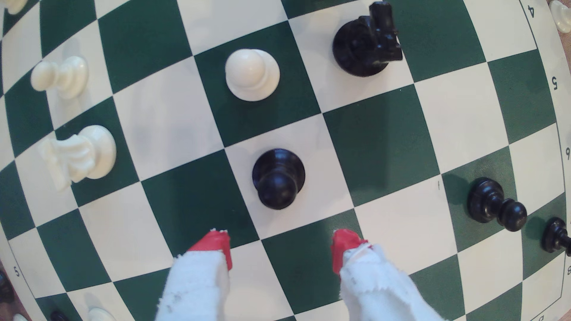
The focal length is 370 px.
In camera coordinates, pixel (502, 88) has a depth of 13.0 cm.
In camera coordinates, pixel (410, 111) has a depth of 13.1 cm.
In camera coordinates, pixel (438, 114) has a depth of 13.1 cm.
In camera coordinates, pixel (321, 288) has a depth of 14.1 cm.
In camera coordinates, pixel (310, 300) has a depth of 14.2 cm.
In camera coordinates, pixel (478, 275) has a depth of 14.4 cm.
